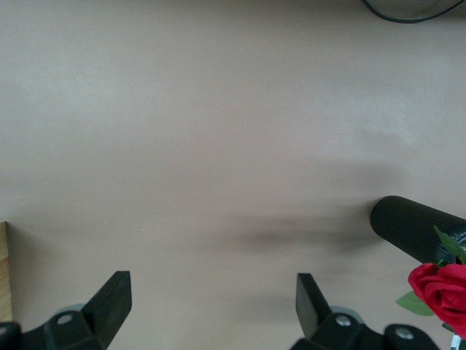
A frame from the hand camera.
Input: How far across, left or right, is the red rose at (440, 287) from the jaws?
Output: right: 19.6 centimetres
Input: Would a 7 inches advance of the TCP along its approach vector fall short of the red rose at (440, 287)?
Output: no
